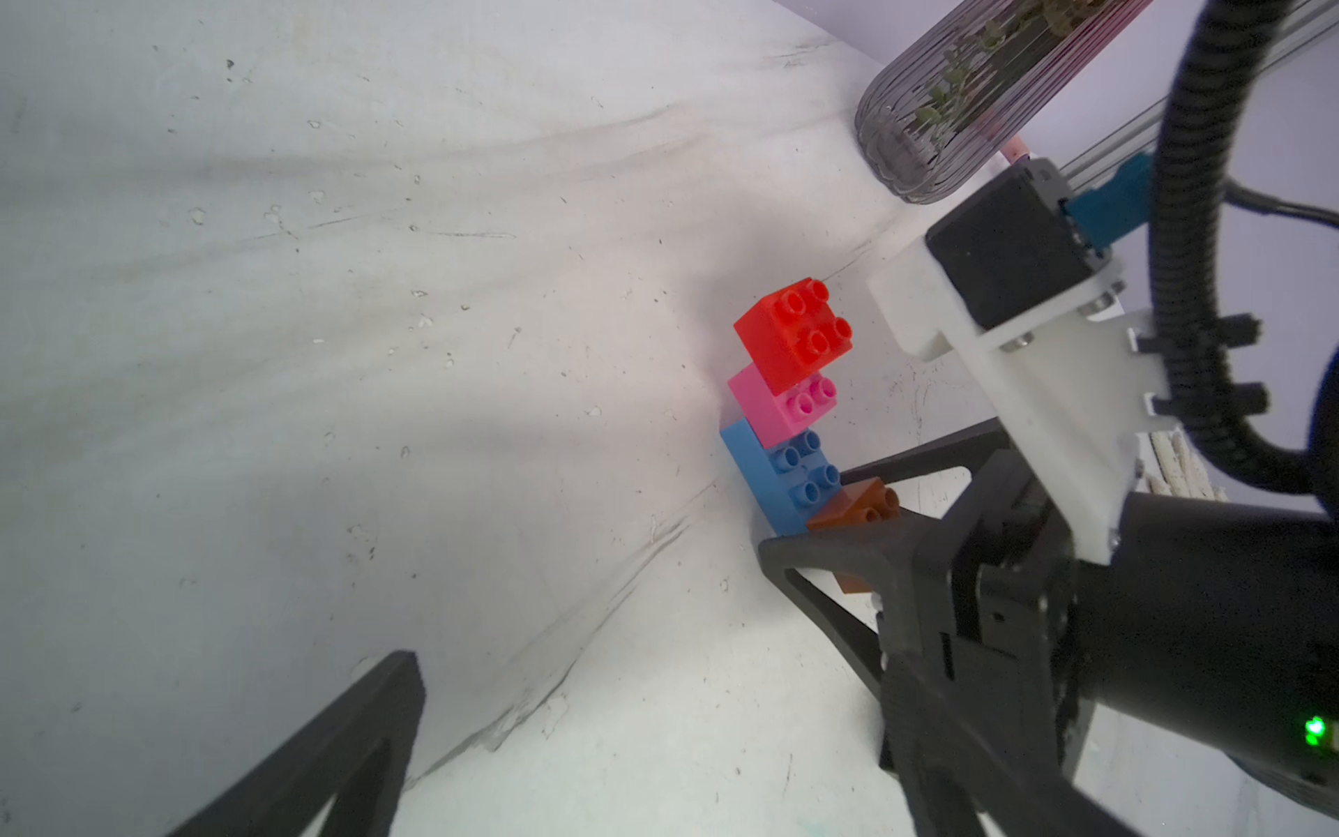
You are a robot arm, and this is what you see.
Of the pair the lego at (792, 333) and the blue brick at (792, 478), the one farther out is the blue brick.
